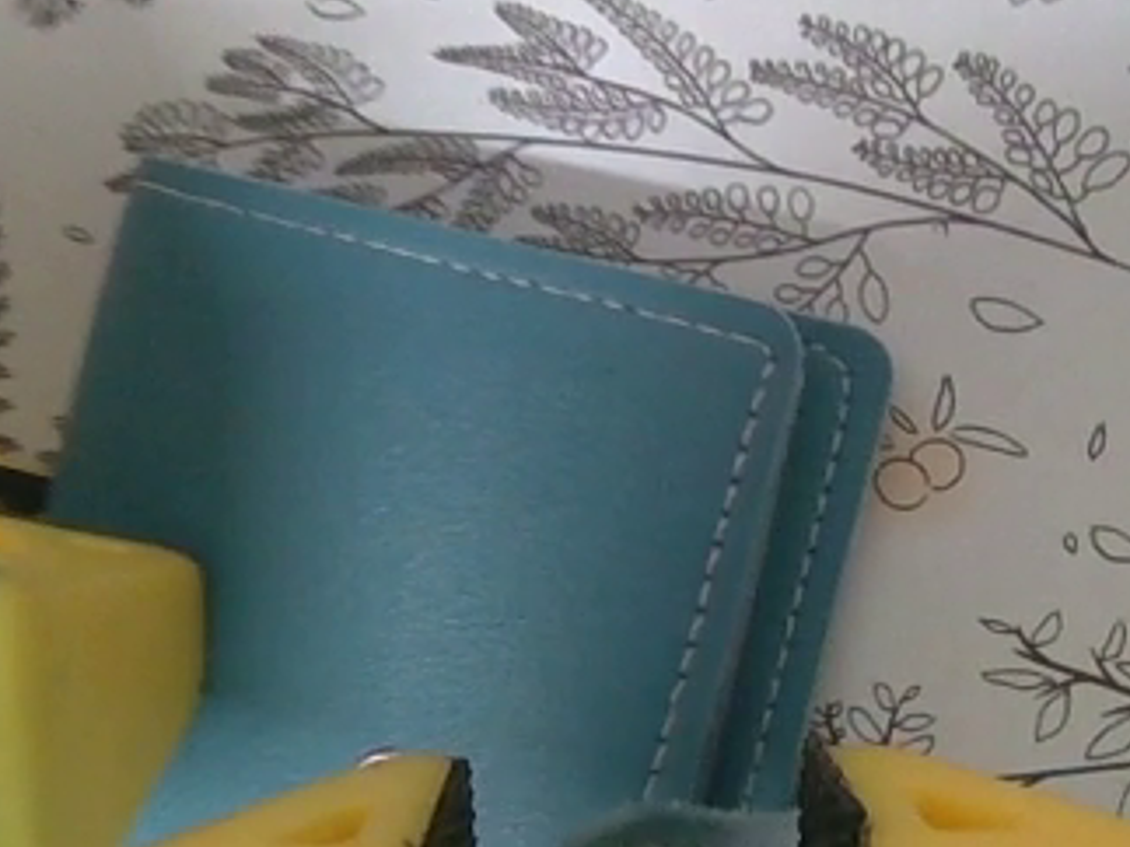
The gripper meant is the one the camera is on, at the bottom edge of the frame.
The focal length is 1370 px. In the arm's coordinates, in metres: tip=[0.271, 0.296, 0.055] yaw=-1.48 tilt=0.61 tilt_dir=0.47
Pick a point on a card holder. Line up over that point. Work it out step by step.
Card holder: at (516, 505)
Going straight down, the gripper lands at: (662, 790)
Error right in the image ≈ -0.017 m
Error up in the image ≈ 0.021 m
Image right, in the arm's axes = (cos(yaw), sin(yaw)) = (cos(-1.48), sin(-1.48)) = (0.091, -0.996)
Image up, in the arm's axes = (-sin(yaw), cos(yaw)) = (0.996, 0.091)
Move = error right * image right + error up * image up = -0.017 * (0.091, -0.996) + 0.021 * (0.996, 0.091) = (0.019, 0.019) m
Target = tip + move = (0.271, 0.296) + (0.019, 0.019) = (0.290, 0.315) m
Length of the move = sqrt(0.019^2 + 0.019^2) = 0.027 m
Lined up to begin with (within 0.02 m)? 0.027 >= 0.02, so no
